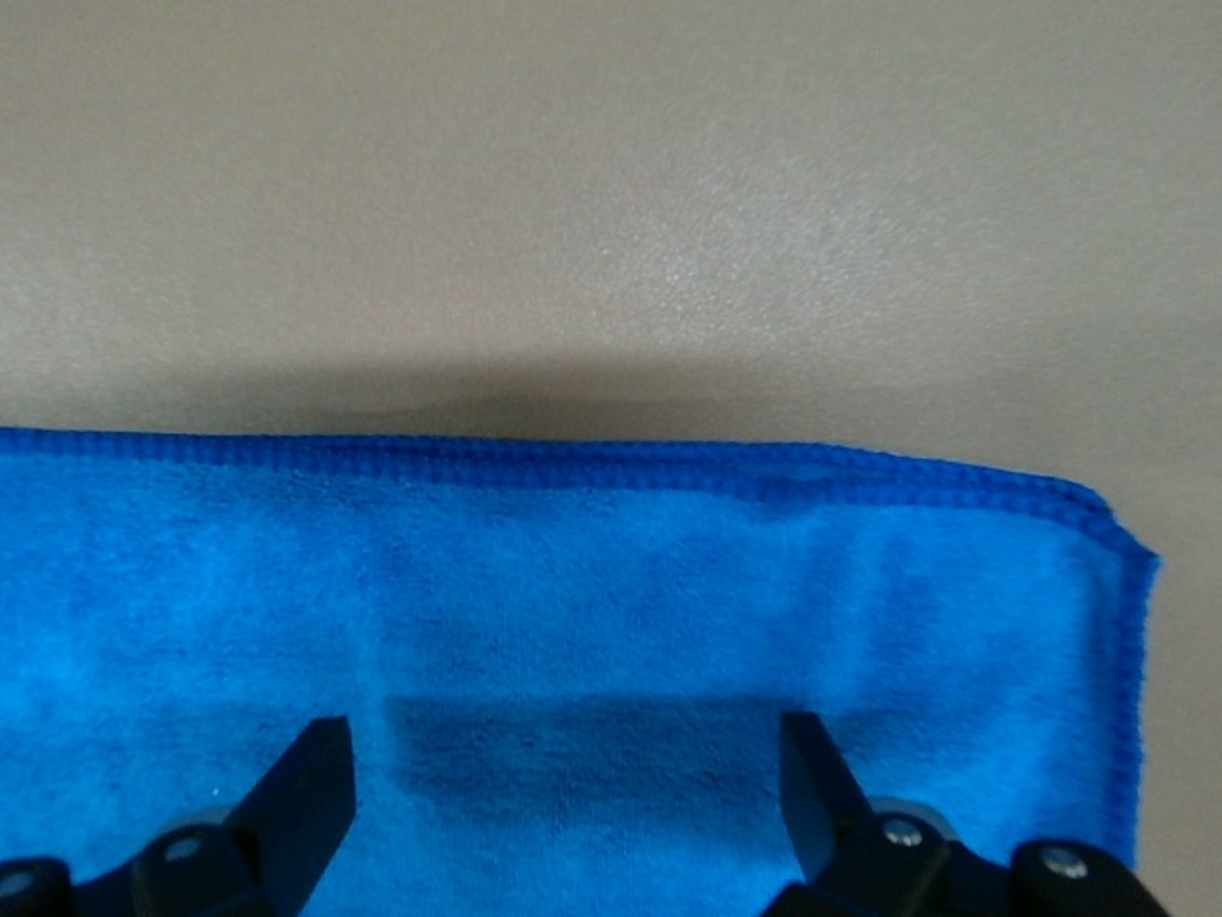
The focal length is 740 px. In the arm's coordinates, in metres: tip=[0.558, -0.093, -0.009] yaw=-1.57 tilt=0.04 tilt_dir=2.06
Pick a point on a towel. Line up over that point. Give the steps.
Towel: pixel (562, 639)
Where the gripper would land: (567, 730)
Gap right in the image ~ 0.000 m
Gap up in the image ~ 0.024 m
Image right, in the arm's axes = (cos(yaw), sin(yaw)) = (cos(-1.57), sin(-1.57)) = (0.001, -1.000)
Image up, in the arm's axes = (-sin(yaw), cos(yaw)) = (1.000, 0.001)
Move = gap right * image right + gap up * image up = 0.000 * (0.001, -1.000) + 0.024 * (1.000, 0.001) = (0.024, 0.000) m
Goal = tip + move = (0.558, -0.093) + (0.024, 0.000) = (0.582, -0.093) m
Length of the move = sqrt(0.024**2 + 0.000**2) = 0.024 m
Lined up before moving (within 0.02 m)? 0.024 >= 0.02, so no
